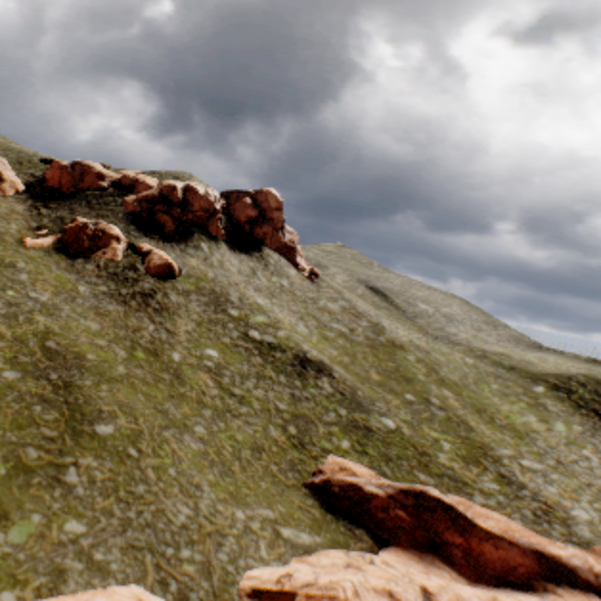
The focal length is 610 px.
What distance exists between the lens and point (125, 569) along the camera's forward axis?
29051mm

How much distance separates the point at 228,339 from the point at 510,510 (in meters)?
23.1

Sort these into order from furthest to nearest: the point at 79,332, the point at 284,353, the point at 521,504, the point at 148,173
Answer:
the point at 148,173 → the point at 284,353 → the point at 521,504 → the point at 79,332

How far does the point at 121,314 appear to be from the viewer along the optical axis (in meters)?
49.4

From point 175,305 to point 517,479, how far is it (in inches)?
1154

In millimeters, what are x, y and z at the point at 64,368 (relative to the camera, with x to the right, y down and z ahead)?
(-15635, 4303, 40079)

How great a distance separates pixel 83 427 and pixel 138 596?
1457 cm

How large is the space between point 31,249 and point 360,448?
32.5 metres

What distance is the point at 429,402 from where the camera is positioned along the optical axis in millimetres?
57595

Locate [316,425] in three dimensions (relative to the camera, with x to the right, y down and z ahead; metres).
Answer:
(0.80, 8.59, 47.44)

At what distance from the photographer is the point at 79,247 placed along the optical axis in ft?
182

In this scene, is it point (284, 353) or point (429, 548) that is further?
point (284, 353)

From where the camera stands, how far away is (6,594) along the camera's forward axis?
84.3 feet

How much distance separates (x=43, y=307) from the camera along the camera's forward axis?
4554 cm

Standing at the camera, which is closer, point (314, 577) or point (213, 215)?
point (314, 577)

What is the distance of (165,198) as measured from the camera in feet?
212

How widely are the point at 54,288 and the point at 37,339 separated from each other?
8.61m

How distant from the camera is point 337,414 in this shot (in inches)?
1955

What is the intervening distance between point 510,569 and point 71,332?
102ft

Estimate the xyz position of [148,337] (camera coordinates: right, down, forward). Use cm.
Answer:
(-1207, 270, 4806)

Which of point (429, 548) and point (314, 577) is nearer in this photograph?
point (314, 577)

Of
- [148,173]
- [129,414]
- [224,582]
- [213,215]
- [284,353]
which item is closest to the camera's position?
[224,582]

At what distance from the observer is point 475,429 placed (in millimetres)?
56073
